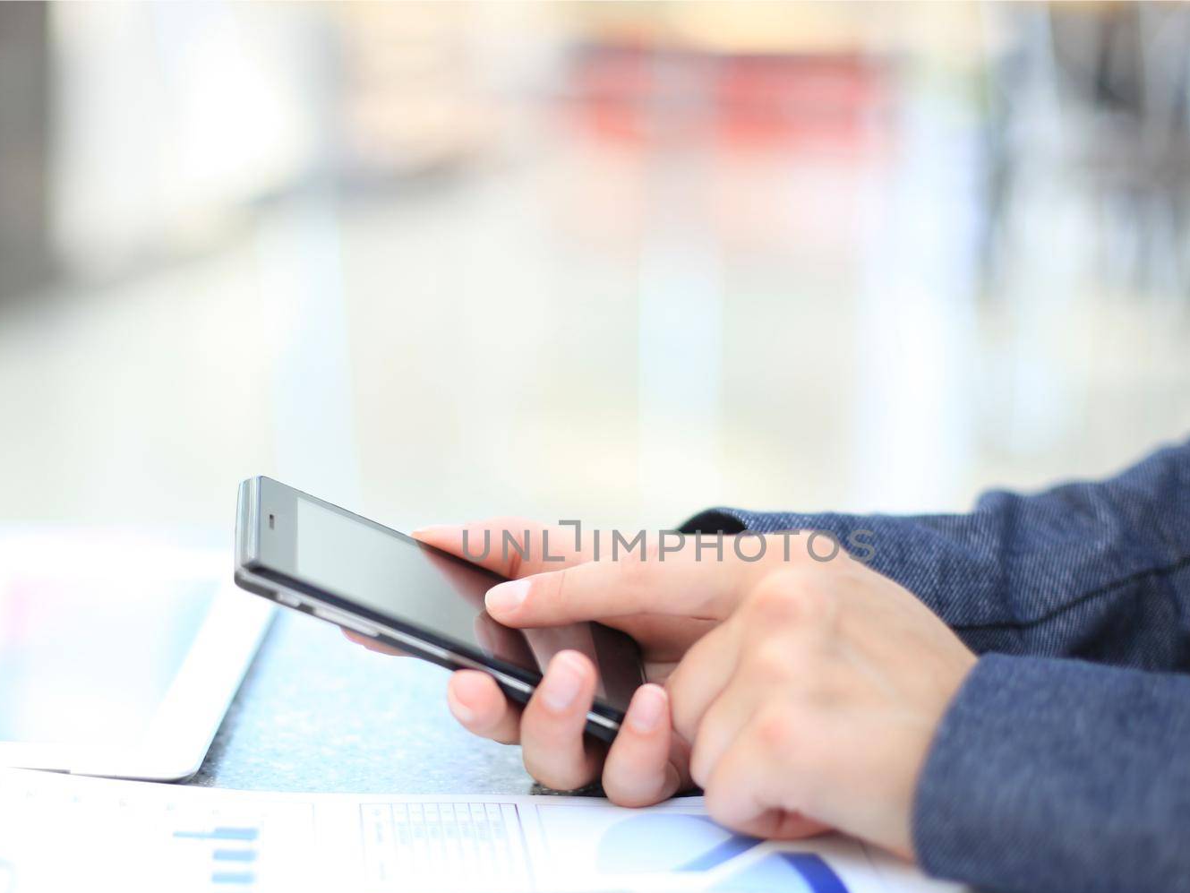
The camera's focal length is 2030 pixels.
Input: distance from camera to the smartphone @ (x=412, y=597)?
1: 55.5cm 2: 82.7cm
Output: 1: 55.5cm
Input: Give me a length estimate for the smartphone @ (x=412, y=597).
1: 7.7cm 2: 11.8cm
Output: 2: 11.8cm
